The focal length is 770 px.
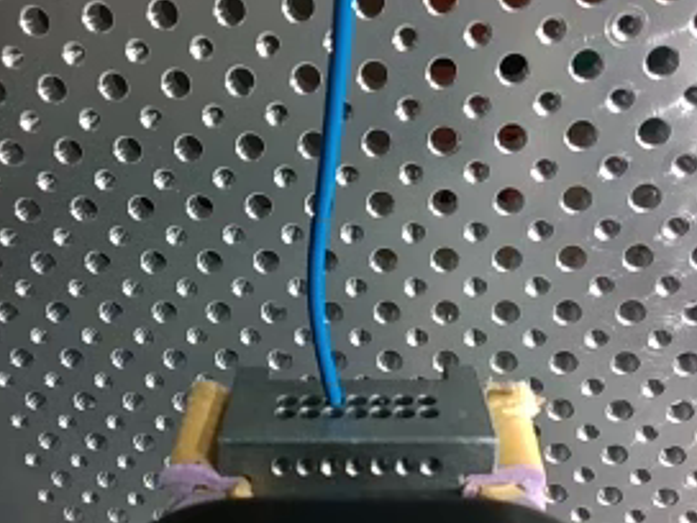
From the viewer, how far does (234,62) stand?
0.232 m

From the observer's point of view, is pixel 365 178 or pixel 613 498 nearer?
pixel 365 178

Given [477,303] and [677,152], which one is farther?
[477,303]

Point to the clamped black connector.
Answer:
(354, 424)

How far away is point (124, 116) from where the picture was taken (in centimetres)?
24.4

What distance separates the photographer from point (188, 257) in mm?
263

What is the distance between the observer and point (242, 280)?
269 mm

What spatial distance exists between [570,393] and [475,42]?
0.125 m

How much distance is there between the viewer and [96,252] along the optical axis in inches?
10.60

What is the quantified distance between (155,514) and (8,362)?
0.088 metres

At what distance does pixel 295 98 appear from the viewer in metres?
0.234

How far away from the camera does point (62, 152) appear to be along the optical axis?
25.4 centimetres

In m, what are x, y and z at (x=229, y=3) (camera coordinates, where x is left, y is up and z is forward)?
(0.034, 0.074, 0.228)

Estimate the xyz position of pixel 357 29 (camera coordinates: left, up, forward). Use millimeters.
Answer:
(-3, 66, 223)

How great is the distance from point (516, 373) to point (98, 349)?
15.3 cm

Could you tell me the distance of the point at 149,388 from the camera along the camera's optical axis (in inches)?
11.44

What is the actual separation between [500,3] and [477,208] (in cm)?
6.1

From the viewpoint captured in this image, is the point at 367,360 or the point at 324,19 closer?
the point at 324,19
